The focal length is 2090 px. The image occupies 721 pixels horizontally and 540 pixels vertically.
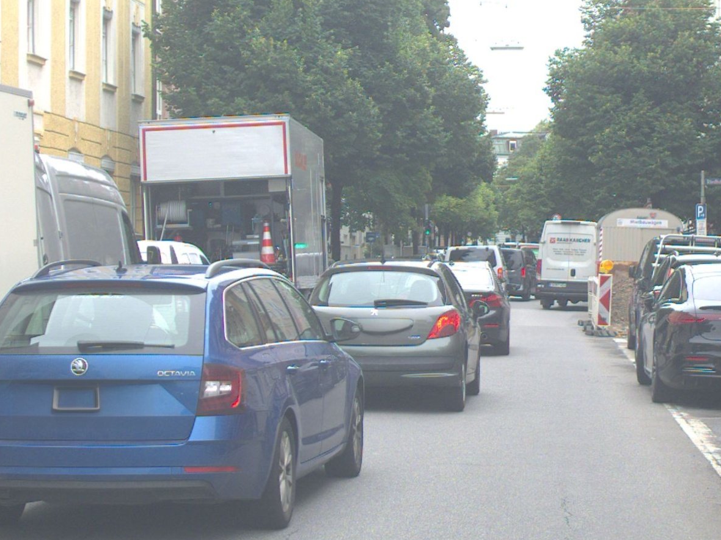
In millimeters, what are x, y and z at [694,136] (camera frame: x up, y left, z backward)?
(4198, -10607, -66413)

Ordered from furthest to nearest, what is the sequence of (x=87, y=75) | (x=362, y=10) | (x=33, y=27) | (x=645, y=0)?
(x=645, y=0)
(x=362, y=10)
(x=87, y=75)
(x=33, y=27)

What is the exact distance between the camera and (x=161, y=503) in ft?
33.8

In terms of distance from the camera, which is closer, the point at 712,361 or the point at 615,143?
the point at 712,361

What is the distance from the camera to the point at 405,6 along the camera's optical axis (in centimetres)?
5360

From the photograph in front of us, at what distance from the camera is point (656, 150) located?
219 ft

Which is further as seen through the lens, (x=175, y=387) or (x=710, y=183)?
(x=710, y=183)

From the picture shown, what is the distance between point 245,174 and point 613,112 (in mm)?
34153

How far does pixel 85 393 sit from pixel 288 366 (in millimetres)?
1219

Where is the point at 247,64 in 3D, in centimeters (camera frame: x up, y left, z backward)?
(509, 281, -5231)

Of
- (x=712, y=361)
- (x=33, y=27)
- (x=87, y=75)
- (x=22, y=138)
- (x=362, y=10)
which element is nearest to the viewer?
(x=22, y=138)

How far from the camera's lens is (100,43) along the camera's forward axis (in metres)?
50.4

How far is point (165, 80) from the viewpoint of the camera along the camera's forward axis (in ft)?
191

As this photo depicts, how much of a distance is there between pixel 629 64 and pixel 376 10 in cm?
1634

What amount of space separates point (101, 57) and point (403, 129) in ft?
29.0

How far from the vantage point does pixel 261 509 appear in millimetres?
10685

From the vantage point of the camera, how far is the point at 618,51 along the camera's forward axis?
6733 cm

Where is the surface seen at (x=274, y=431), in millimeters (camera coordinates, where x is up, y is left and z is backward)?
(-810, 433, -10576)

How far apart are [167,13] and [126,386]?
4866 centimetres

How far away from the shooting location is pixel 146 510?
1036 cm

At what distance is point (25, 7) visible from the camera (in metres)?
43.4

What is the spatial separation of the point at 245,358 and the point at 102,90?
132 ft
